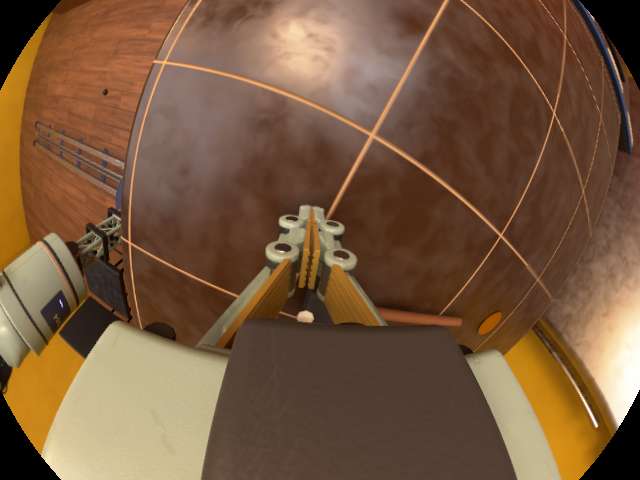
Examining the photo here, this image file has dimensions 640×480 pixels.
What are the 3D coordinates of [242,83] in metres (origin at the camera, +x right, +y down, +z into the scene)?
(-0.075, -0.152, 0.158)

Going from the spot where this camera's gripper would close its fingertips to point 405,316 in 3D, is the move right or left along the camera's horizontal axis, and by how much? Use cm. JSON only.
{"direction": "right", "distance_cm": 13.3}

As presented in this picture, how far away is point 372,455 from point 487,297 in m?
0.429

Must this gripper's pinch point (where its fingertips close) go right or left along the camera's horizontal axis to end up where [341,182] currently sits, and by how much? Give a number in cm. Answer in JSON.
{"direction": "right", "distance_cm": 3.1}

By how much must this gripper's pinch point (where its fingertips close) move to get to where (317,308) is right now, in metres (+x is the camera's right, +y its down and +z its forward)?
(0.007, 0.090, 0.033)

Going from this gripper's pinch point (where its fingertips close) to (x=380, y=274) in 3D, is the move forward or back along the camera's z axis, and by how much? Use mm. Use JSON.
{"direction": "forward", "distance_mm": 55}

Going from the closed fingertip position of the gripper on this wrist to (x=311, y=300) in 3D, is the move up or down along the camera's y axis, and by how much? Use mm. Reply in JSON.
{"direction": "down", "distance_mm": 80}

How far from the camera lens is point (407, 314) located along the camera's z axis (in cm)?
28.0

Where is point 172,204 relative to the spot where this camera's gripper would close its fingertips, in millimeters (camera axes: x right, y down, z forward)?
(-166, -31, 4)

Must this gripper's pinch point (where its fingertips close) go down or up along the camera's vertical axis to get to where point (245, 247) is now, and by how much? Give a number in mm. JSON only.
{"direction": "down", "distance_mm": 20}

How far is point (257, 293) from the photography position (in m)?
0.090

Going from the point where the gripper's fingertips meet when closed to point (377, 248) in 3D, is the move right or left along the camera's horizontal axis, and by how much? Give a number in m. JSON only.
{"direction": "right", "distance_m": 0.077}

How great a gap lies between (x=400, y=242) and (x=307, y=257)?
147mm

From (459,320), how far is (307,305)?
0.897 feet

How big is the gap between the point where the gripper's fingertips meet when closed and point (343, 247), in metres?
0.055

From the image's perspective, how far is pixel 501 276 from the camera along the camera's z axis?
0.279 meters

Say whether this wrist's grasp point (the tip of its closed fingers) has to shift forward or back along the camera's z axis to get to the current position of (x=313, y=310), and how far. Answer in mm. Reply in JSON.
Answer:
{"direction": "forward", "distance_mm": 33}

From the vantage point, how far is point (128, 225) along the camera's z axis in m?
0.216

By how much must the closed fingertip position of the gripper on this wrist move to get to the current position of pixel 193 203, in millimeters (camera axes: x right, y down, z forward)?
(-134, -30, 5)

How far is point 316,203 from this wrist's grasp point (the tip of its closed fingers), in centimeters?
2.9
